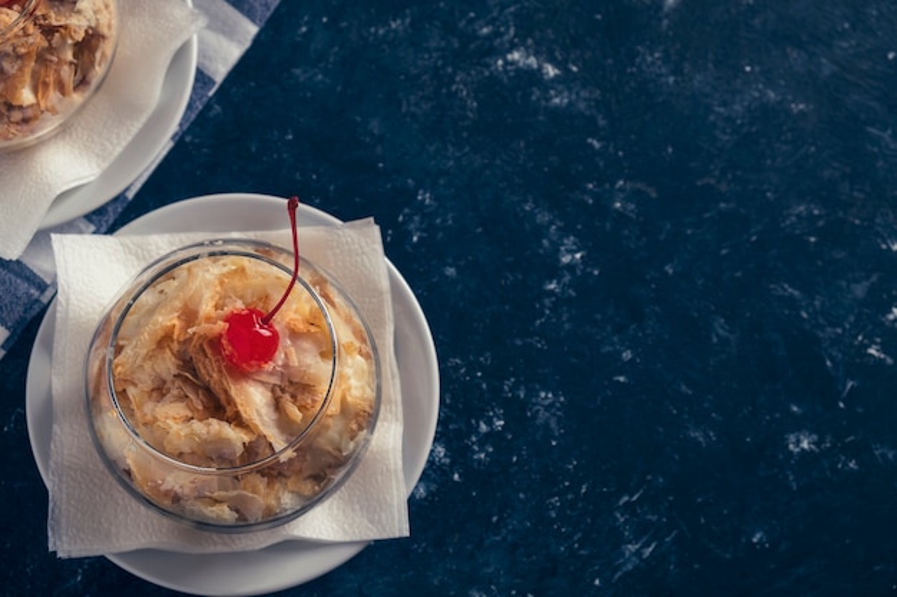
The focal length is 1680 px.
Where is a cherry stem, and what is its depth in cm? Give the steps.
Position in the image: (295, 261)
Opposite edges: (268, 324), (298, 198)
Span in pixels = sqrt((298 - 268)**2 + (324 - 198)**2) = 130 px
Actual span ~ 4.2 cm
Distance = focal length * actual span / span in pixels = 1680 * 4.2 / 130 = 54.3 cm
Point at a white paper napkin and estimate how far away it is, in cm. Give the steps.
Position in the image: (133, 523)
Opposite edges: (53, 414), (400, 394)
Span in pixels = sqrt((400 - 53)**2 + (414 - 394)**2) = 348 px
Actual span ~ 12.0 cm
Distance = focal length * actual span / span in pixels = 1680 * 12.0 / 348 = 57.9 cm
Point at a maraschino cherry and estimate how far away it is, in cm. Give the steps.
Position in the image: (255, 324)
Opposite edges: (244, 370), (295, 198)
Span in pixels = sqrt((295 - 244)**2 + (370 - 198)**2) = 179 px
Actual span ~ 5.7 cm
Distance = focal length * actual span / span in pixels = 1680 * 5.7 / 179 = 53.5 cm
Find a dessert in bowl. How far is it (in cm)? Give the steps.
Position in the image: (232, 387)
Opposite edges: (89, 398), (379, 372)
Span in pixels = sqrt((379 - 89)**2 + (398 - 372)**2) = 291 px
Actual span ~ 9.5 cm
Distance = focal length * actual span / span in pixels = 1680 * 9.5 / 291 = 54.8 cm
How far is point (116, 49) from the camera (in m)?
0.606
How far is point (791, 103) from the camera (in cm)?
69.6
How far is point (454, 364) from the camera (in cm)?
67.5
